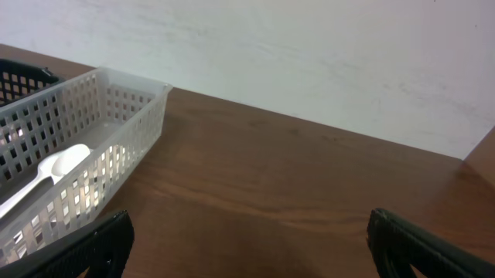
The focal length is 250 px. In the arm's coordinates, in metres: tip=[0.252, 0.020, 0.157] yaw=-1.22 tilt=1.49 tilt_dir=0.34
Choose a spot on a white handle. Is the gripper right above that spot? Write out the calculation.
White handle: pixel (12, 199)
Going straight down, the gripper lands: below the image
Offset right in the image ≈ -0.216 m
Offset up in the image ≈ 0.126 m
Image right, in the arm's axes = (cos(yaw), sin(yaw)) = (cos(-1.22), sin(-1.22)) = (0.344, -0.939)
Image up, in the arm's axes = (-sin(yaw), cos(yaw)) = (0.939, 0.344)
Move = offset right × image right + offset up × image up = -0.216 × (0.344, -0.939) + 0.126 × (0.939, 0.344) = (0.044, 0.246) m
New position = tip + move = (0.252, 0.020) + (0.044, 0.246) = (0.296, 0.266) m
Distance to move = √(0.044² + 0.246²) = 0.250 m
Lined up (within 0.02 m)? 0.250 ≥ 0.02, so no
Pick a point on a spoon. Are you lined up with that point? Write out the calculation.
Spoon: pixel (59, 163)
Going straight down, the gripper lands: below the image
Offset right in the image ≈ -0.208 m
Offset up in the image ≈ 0.186 m
Image right, in the arm's axes = (cos(yaw), sin(yaw)) = (cos(-1.22), sin(-1.22)) = (0.344, -0.939)
Image up, in the arm's axes = (-sin(yaw), cos(yaw)) = (0.939, 0.344)
Move = offset right × image right + offset up × image up = -0.208 × (0.344, -0.939) + 0.186 × (0.939, 0.344) = (0.103, 0.259) m
New position = tip + move = (0.252, 0.020) + (0.103, 0.259) = (0.355, 0.279) m
Distance to move = √(0.103² + 0.259²) = 0.279 m
Lined up (within 0.02 m)? 0.279 ≥ 0.02, so no
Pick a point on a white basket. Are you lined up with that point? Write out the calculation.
White basket: pixel (100, 111)
Going straight down, the gripper lands: below the image
Offset right in the image ≈ -0.221 m
Offset up in the image ≈ 0.315 m
Image right, in the arm's axes = (cos(yaw), sin(yaw)) = (cos(-1.22), sin(-1.22)) = (0.344, -0.939)
Image up, in the arm's axes = (-sin(yaw), cos(yaw)) = (0.939, 0.344)
Move = offset right × image right + offset up × image up = -0.221 × (0.344, -0.939) + 0.315 × (0.939, 0.344) = (0.220, 0.316) m
New position = tip + move = (0.252, 0.020) + (0.220, 0.316) = (0.472, 0.336) m
Distance to move = √(0.220² + 0.316²) = 0.385 m
Lined up (within 0.02 m)? 0.385 ≥ 0.02, so no
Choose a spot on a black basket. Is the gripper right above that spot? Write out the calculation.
Black basket: pixel (25, 78)
Going straight down, the gripper lands: below the image
Offset right in the image ≈ -0.297 m
Offset up in the image ≈ 0.271 m
Image right, in the arm's axes = (cos(yaw), sin(yaw)) = (cos(-1.22), sin(-1.22)) = (0.344, -0.939)
Image up, in the arm's axes = (-sin(yaw), cos(yaw)) = (0.939, 0.344)
Move = offset right × image right + offset up × image up = -0.297 × (0.344, -0.939) + 0.271 × (0.939, 0.344) = (0.152, 0.372) m
New position = tip + move = (0.252, 0.020) + (0.152, 0.372) = (0.404, 0.392) m
Distance to move = √(0.152² + 0.372²) = 0.402 m
Lined up (within 0.02 m)? 0.402 ≥ 0.02, so no
